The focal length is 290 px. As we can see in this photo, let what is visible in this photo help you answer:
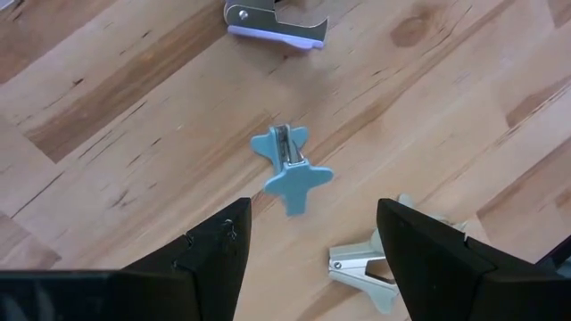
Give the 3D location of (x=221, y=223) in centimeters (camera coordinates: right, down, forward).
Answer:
(-1.8, 1.7, 8.0)

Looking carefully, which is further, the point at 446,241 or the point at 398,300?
the point at 398,300

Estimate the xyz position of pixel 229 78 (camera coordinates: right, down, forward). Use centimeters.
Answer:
(-3.4, -5.0, 17.1)

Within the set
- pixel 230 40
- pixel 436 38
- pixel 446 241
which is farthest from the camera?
pixel 436 38

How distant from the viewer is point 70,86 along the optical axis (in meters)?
0.15

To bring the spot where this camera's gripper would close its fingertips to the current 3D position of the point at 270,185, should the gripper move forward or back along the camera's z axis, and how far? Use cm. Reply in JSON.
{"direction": "forward", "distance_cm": 4.0}

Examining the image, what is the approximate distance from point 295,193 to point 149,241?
101 mm

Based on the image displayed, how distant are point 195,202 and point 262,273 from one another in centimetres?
7.2

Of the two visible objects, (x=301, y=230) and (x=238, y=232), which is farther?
(x=301, y=230)

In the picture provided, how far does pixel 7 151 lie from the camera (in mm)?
154

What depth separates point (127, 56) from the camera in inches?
6.13

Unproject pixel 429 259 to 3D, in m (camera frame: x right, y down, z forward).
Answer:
(0.035, 0.024, 0.071)

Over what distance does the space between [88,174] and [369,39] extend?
18.9 centimetres

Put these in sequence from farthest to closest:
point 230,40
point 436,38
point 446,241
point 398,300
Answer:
point 398,300
point 436,38
point 230,40
point 446,241

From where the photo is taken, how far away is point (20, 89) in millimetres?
148

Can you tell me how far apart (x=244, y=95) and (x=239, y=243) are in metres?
0.11

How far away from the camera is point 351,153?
7.91 inches

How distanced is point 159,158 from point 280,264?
11.1cm

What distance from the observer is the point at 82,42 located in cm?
14.9

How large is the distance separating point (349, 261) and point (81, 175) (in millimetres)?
179

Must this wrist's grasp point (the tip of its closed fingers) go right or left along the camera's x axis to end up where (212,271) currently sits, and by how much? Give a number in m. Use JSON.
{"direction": "left", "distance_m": 0.028}

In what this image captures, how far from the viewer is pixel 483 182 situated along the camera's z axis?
0.23 metres

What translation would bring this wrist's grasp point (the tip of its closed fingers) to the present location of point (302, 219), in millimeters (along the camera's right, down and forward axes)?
(0, 21, 95)

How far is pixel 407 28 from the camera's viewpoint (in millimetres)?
188

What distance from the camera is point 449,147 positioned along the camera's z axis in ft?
0.72

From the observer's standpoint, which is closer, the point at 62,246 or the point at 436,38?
the point at 62,246

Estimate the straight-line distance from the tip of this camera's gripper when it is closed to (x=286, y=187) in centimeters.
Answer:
4.8
